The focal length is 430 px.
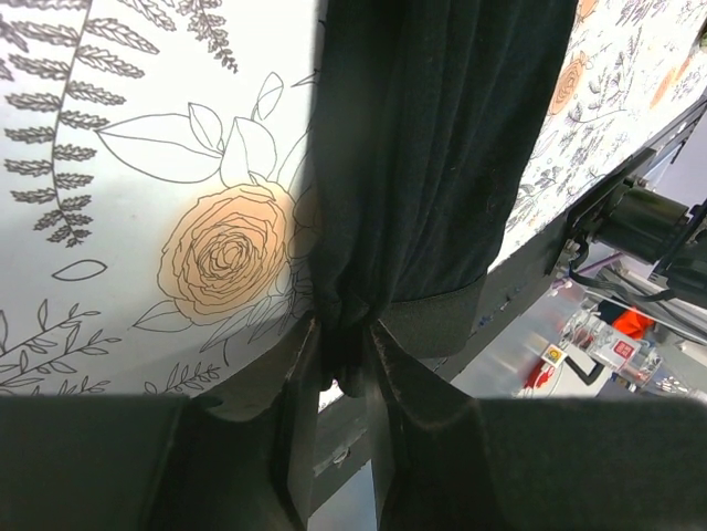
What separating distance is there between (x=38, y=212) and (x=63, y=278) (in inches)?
0.58

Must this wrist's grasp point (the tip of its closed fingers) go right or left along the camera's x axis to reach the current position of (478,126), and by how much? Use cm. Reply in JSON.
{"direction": "right", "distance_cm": 4.1}

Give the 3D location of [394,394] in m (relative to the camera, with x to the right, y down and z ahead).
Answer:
(0.009, 0.023, 0.079)

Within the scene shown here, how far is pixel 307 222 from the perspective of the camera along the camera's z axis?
0.413ft

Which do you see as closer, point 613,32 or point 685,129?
point 613,32

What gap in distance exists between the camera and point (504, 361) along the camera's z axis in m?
0.505

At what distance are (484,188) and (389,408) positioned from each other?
99 millimetres

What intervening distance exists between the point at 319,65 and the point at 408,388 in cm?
7.4

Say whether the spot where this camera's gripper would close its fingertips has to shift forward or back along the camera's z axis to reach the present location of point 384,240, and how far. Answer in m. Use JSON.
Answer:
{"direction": "back", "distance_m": 0.034}

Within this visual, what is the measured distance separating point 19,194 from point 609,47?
0.265 meters

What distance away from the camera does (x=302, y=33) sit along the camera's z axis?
9.2 centimetres

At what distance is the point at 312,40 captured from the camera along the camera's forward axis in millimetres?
94

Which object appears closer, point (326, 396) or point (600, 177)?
point (326, 396)

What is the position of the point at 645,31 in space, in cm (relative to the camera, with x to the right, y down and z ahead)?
(17.5, -13.9, 25.0)

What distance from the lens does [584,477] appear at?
3.0 centimetres

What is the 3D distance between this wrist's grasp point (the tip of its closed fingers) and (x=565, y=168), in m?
0.210

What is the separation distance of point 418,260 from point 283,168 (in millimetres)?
56

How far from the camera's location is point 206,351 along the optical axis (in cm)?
12.4

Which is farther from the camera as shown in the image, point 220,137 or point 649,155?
point 649,155

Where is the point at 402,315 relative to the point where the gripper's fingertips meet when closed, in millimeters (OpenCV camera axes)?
(22, -1, 6)

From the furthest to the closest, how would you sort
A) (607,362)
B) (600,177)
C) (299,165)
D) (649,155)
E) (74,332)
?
(607,362), (649,155), (600,177), (299,165), (74,332)

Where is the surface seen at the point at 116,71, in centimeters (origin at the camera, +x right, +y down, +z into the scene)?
(-3.8, -3.3, 7.1)

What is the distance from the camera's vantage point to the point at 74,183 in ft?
0.248

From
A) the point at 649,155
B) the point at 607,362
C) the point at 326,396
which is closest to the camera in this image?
the point at 326,396

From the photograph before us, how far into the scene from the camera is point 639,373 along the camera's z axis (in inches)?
27.99

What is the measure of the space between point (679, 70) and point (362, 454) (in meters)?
0.410

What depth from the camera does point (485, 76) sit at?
0.111 metres
